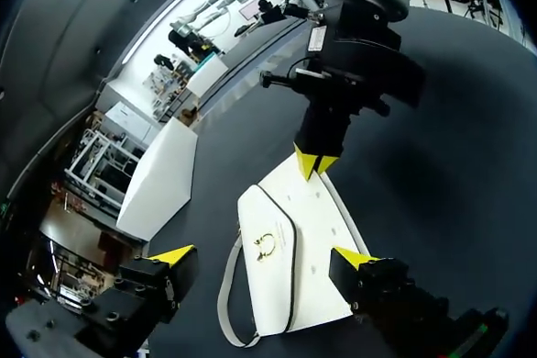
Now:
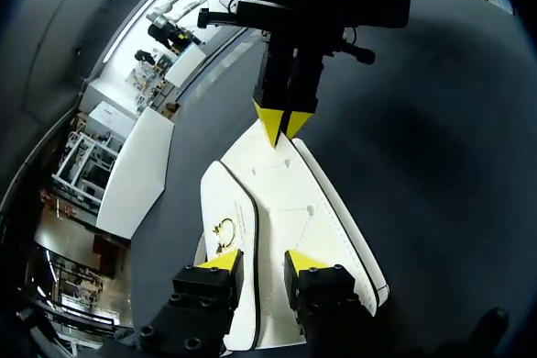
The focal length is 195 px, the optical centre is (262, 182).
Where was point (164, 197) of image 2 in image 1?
[190, 206]
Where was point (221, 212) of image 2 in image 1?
[262, 228]
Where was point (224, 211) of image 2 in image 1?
[266, 228]
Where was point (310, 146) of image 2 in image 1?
[333, 180]
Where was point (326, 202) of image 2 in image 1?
[345, 227]
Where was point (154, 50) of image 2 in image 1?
[173, 55]
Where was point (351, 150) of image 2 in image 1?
[364, 182]
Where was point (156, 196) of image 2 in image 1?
[181, 204]
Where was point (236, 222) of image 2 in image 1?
[277, 237]
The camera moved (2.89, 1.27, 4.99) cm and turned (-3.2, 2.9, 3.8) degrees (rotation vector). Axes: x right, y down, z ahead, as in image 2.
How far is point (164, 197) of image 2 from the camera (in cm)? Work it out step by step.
Same point in image 1: (190, 206)
Lens distortion: too large to triangulate
Depth ~ 45.8 cm
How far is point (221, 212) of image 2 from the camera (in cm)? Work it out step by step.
Same point in image 1: (262, 228)
Lens distortion: small
With the camera's turn undone = (262, 228) rotated by (3.2, -2.9, -3.8) degrees = (255, 217)
Shift in x = 255 - 221 = 34 px
Pixels from centre = 255 - 262 = -7 px
Depth = (focal length * move right - pixels from centre * move ahead) / shift = (195 * 2.89 - (-7) * 4.99) / 34 = (563.55 - (-34.93)) / 34 = 598.48 / 34 = 17.6 cm
